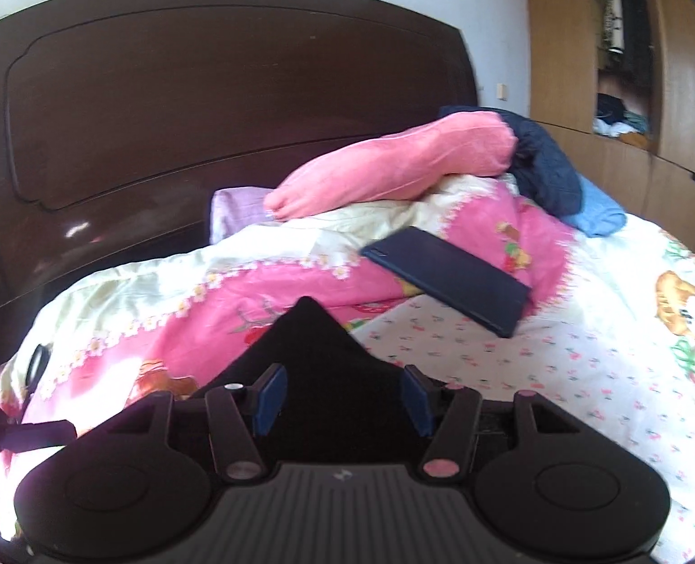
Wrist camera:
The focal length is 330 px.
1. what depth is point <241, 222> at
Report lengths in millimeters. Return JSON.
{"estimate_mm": 593}
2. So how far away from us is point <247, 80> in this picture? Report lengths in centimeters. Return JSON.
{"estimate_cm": 54.8}
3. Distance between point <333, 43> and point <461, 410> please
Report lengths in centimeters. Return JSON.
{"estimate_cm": 82.8}
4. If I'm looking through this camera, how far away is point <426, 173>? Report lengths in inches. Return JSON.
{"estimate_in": 21.4}
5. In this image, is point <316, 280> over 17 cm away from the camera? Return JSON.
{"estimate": true}
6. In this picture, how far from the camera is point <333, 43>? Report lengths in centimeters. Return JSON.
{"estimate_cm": 64.6}
